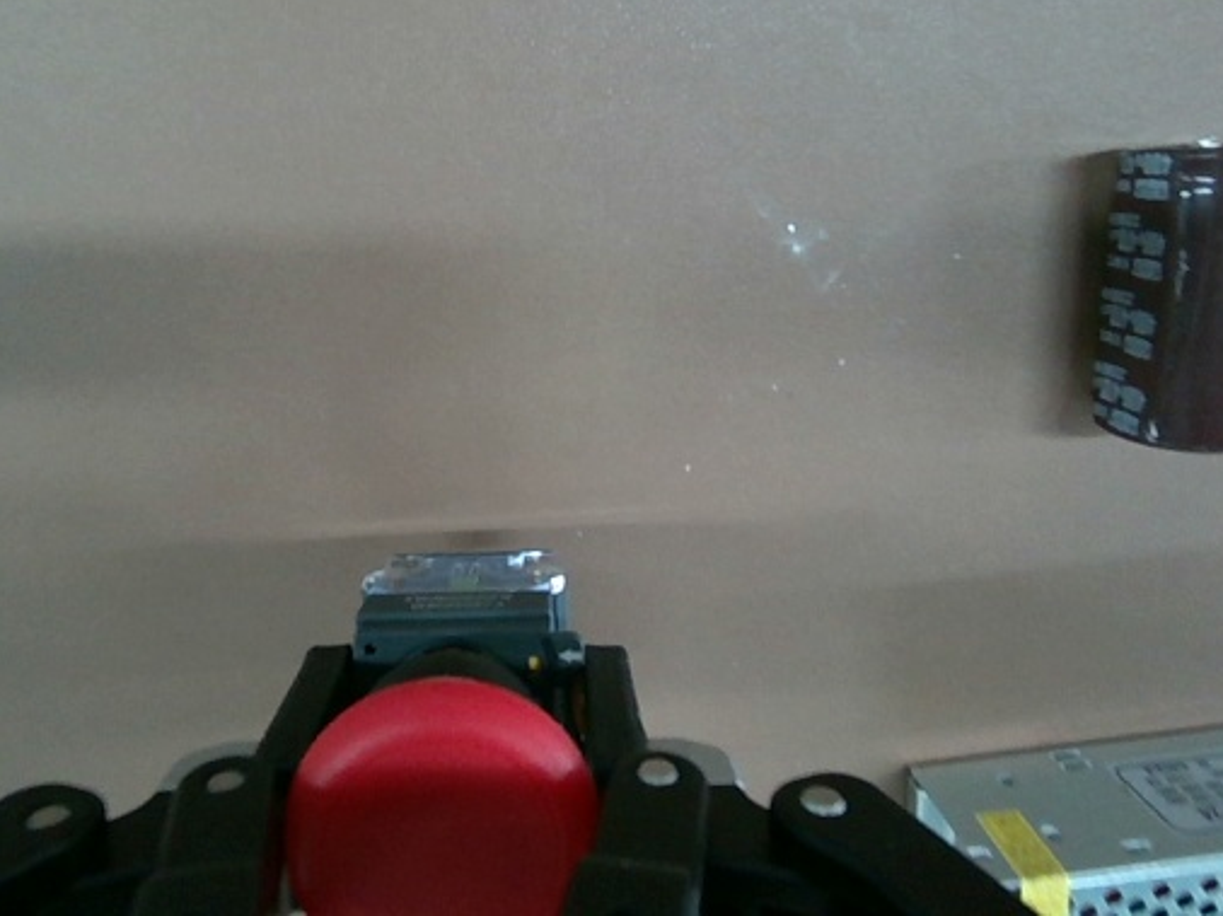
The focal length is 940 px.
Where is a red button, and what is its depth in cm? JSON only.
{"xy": [441, 801], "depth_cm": 11.3}
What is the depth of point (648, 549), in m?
0.210
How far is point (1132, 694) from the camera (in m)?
0.229
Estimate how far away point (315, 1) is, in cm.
18.0
